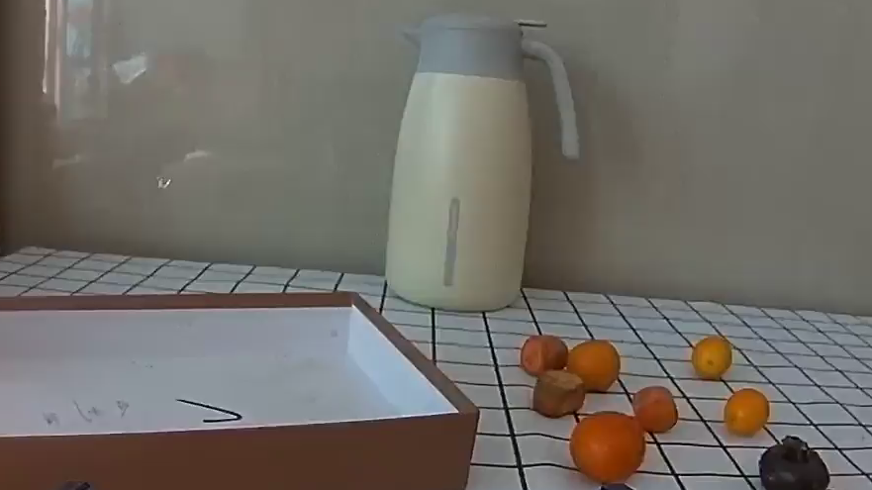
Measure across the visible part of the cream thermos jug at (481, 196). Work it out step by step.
Actual size ≈ 27.0 cm
Edges: (467, 311), (504, 18)
Apparent size = sqrt((504 - 467)^2 + (311 - 18)^2) = 295 px
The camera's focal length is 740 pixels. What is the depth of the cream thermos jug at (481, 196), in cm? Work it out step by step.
Distance from the camera = focal length * actual size / apparent size = 740 * 27.0 / 295 = 67.7 cm
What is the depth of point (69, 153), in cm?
82.5
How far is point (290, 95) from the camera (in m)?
0.781
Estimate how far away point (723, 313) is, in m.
0.725
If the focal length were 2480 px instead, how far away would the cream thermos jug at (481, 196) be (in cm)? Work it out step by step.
Distance from the camera = focal length * actual size / apparent size = 2480 * 27.0 / 295 = 227.0 cm
